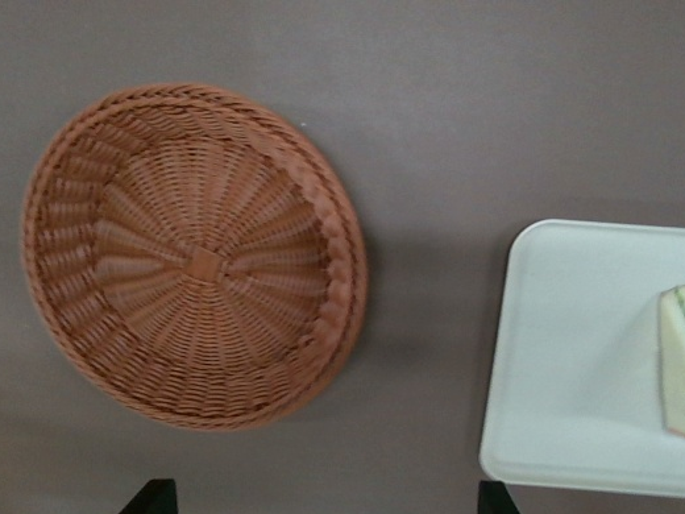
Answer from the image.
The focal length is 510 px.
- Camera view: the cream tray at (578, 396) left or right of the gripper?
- Right.
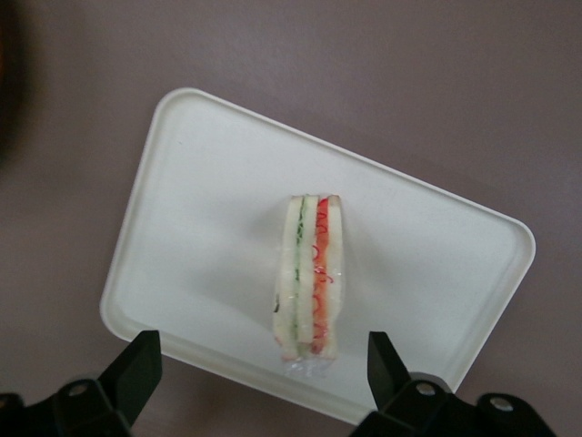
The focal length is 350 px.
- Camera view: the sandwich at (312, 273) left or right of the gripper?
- Right.
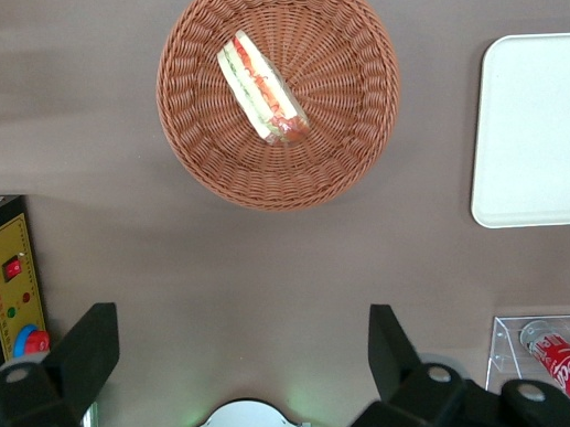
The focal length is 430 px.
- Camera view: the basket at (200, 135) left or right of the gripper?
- Left.
